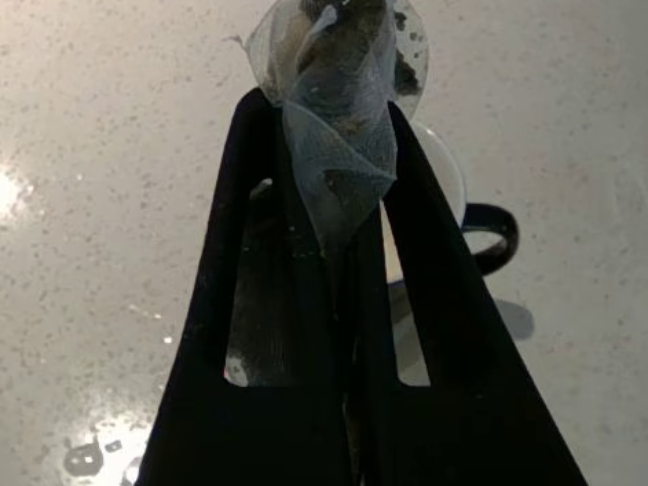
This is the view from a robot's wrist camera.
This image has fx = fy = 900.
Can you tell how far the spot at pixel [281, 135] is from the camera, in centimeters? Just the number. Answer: 12.2
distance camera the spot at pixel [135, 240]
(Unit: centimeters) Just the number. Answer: 47.3
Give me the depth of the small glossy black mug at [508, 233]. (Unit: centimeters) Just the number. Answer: 40.2
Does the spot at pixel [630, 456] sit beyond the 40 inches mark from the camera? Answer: No.
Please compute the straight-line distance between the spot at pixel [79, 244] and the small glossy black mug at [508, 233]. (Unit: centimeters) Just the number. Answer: 22.0
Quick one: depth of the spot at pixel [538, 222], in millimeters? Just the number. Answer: 491
